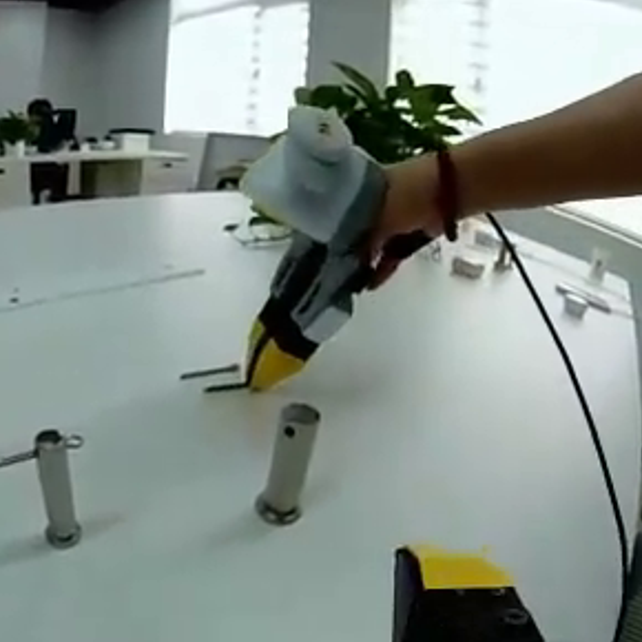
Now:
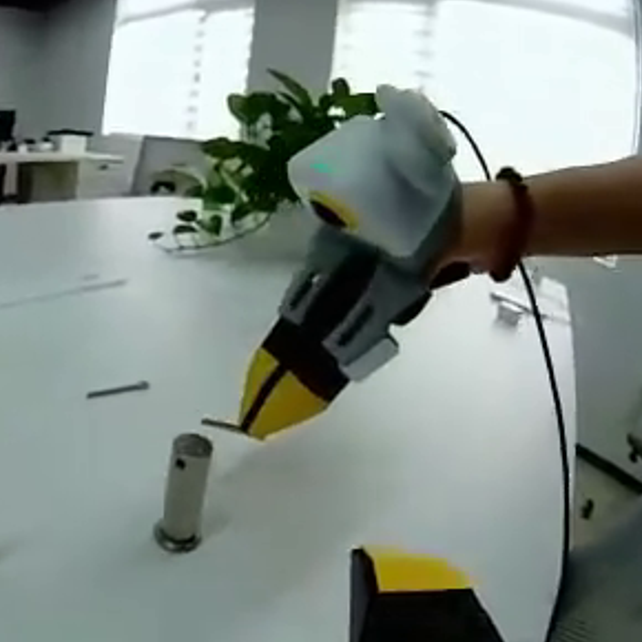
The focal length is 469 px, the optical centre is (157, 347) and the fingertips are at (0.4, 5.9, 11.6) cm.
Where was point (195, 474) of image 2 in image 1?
[303, 443]
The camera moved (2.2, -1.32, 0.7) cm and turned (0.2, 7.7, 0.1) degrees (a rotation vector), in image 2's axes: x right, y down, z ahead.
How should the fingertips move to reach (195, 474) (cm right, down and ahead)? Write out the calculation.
Match in image 1: (303, 443)
Lens distortion: too large to triangulate
Estimated depth ≈ 21.2 cm
Right of the camera ≈ 1.8 cm
Down from the camera ≈ 5.9 cm
From the fingertips = (right, down, depth) - fingertips = (1.8, 5.9, 21.2) - (0.4, 5.9, 11.6) = (1.4, 0.0, 9.6) cm
Between the fingers? no
